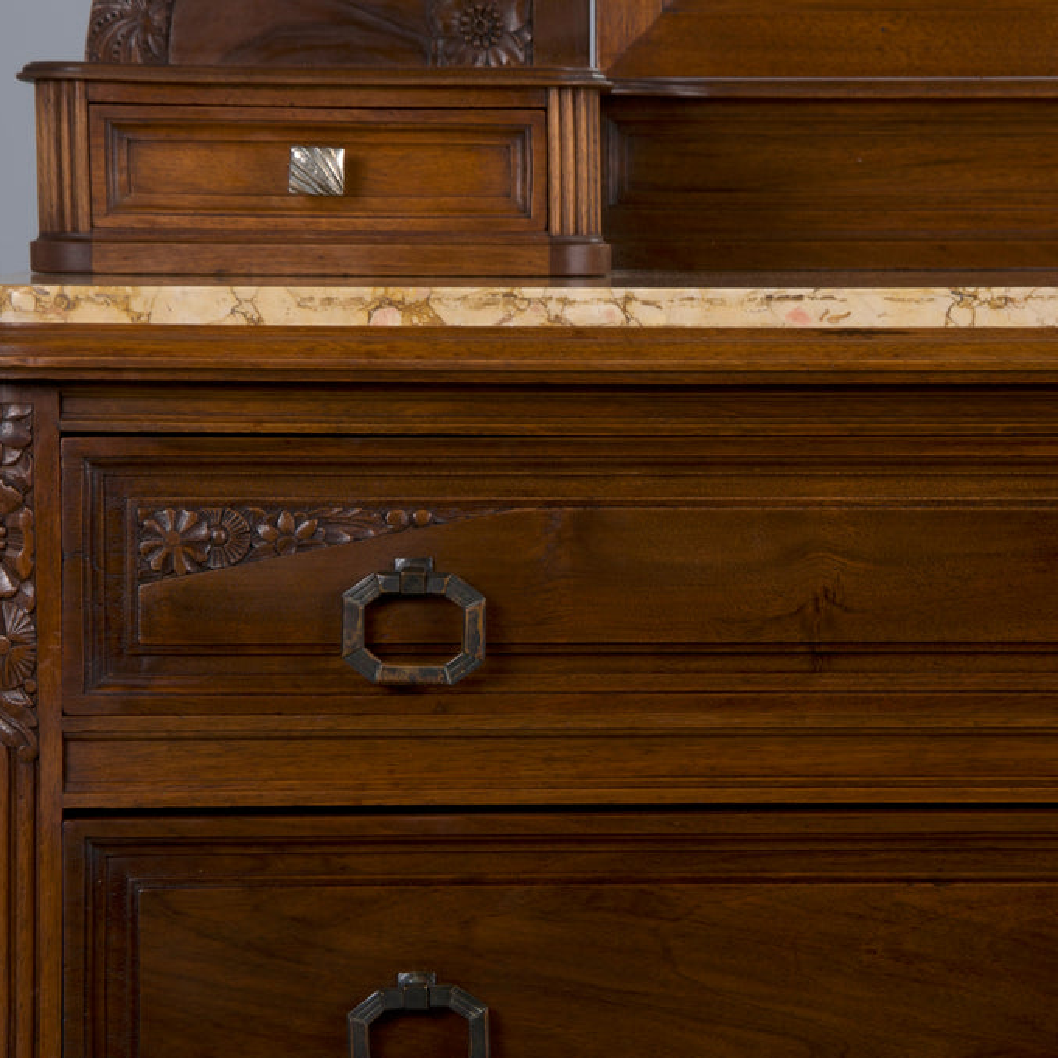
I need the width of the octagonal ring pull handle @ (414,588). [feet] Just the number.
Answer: 0.2
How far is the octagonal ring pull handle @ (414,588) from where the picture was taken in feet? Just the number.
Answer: 4.3
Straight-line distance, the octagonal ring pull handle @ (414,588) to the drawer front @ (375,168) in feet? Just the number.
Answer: 0.7
